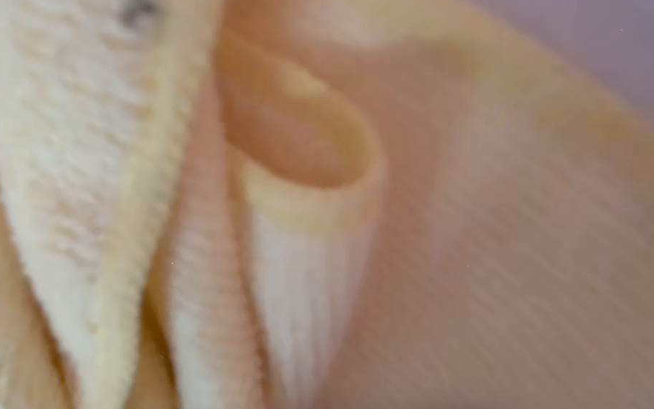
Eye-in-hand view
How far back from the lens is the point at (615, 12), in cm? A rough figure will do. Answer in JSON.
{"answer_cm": 6}
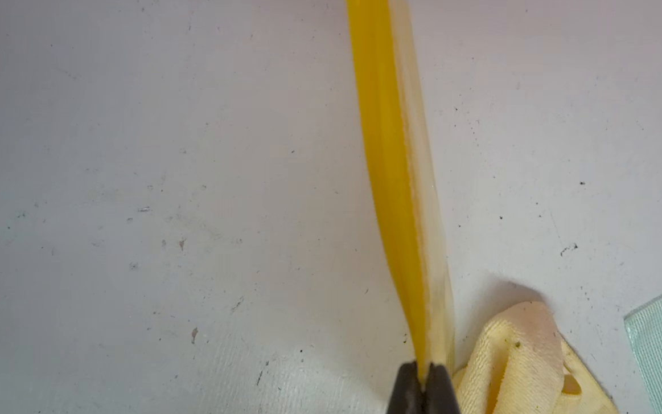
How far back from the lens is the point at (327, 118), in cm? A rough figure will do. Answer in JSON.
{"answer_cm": 31}
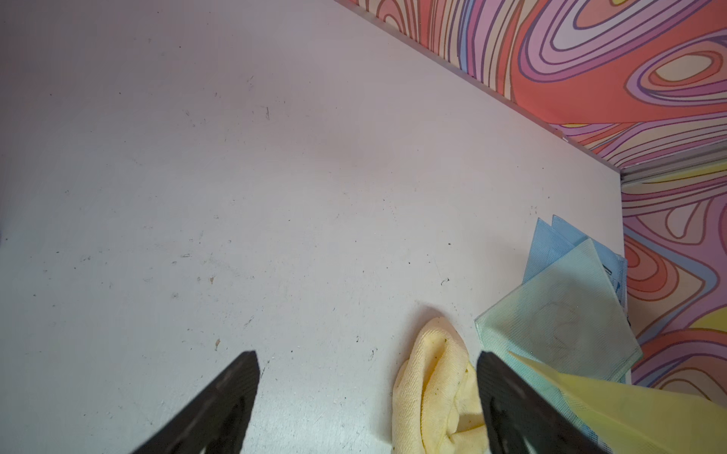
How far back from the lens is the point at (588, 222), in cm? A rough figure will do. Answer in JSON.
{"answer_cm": 55}
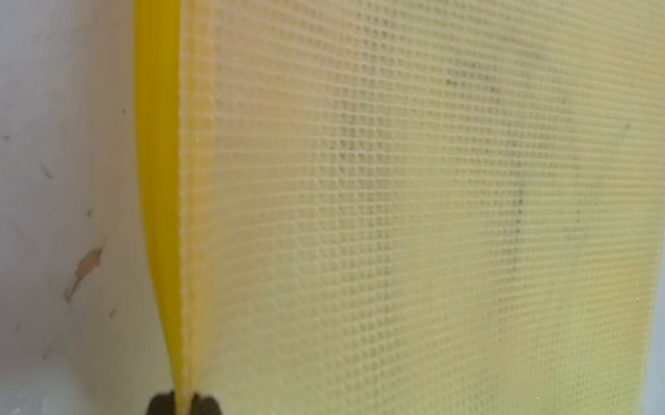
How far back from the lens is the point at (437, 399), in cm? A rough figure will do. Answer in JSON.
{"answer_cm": 16}
